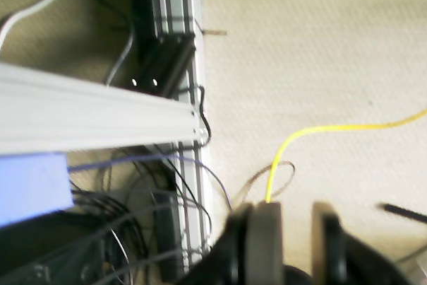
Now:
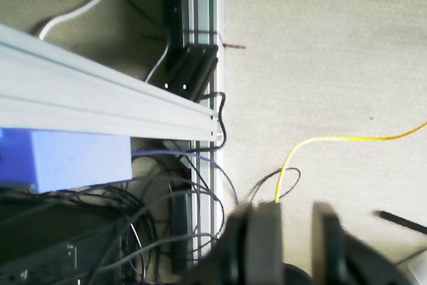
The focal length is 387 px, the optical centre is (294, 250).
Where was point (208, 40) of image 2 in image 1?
[184, 27]
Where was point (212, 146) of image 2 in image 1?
[196, 144]
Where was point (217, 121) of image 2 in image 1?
[198, 118]
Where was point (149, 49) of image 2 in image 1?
[116, 42]
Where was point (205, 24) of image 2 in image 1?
[179, 9]
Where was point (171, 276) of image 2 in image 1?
[162, 284]
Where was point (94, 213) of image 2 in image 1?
[73, 223]
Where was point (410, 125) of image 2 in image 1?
[414, 108]
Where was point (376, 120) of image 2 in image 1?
[376, 105]
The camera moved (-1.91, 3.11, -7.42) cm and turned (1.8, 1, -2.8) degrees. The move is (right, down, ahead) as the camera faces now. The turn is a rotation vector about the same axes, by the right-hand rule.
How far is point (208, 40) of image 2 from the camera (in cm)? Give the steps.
Match in image 1: (184, 27)
Lens distortion: small
Corrected for the turn = (184, 27) rotated by (-1.8, -1, 2.8) degrees = (189, 37)
Disparity in x = 189 - 208 = -19 px
Pixels from centre = 189 - 294 = -105 px
Depth = (focal length · move right - pixels from centre · move ahead) / disparity = (387 · (-1.91) - (-105) · (-7.42)) / (-19) = (-739.17 - 779.1) / (-19) = -1518.27 / (-19) = 79.9 cm
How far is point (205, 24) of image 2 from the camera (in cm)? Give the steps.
Match in image 1: (179, 9)
Lens distortion: small
Corrected for the turn = (179, 9) rotated by (-1.8, -1, 2.8) degrees = (185, 19)
Disparity in x = 185 - 205 = -20 px
Pixels from centre = 185 - 294 = -109 px
Depth = (focal length · move right - pixels from centre · move ahead) / disparity = (387 · (-1.91) - (-109) · (-7.42)) / (-20) = (-739.17 - 808.78) / (-20) = -1547.95 / (-20) = 77.4 cm
